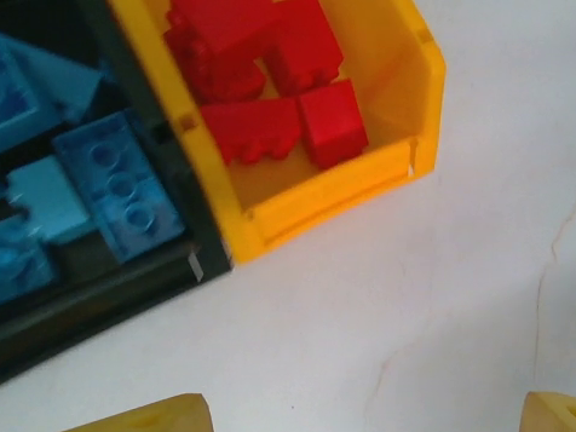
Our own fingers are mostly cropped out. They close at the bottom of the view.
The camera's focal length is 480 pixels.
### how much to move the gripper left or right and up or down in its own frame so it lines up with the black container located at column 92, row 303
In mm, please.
left: 112 millimeters / down: 36 millimeters

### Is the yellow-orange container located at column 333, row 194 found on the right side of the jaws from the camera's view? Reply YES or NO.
NO

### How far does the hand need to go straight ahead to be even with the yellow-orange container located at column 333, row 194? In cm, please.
16 centimeters

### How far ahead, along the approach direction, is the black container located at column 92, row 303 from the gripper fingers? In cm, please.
10 centimeters

